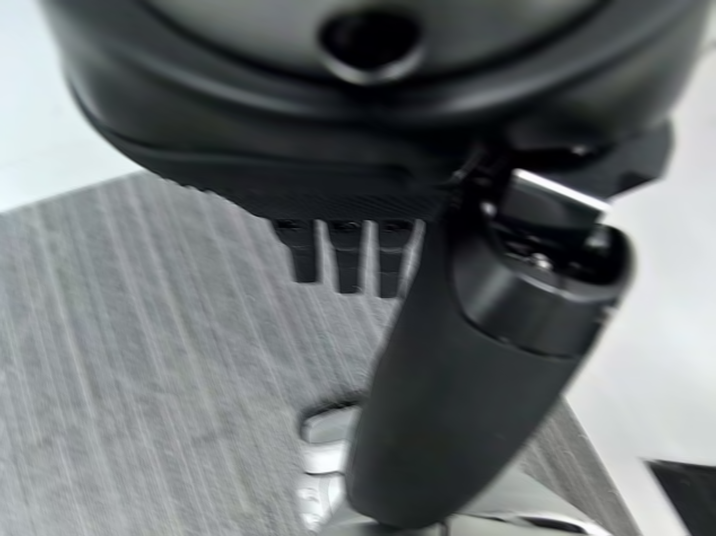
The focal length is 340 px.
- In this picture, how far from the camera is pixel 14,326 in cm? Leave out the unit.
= 55.0
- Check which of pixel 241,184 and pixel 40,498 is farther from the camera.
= pixel 40,498
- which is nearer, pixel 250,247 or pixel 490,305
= pixel 490,305
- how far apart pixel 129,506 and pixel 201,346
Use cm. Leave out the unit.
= 24.2
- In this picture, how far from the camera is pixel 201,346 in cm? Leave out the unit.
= 56.9
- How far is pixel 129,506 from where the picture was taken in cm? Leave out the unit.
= 50.1
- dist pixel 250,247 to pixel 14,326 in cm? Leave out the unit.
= 37.2
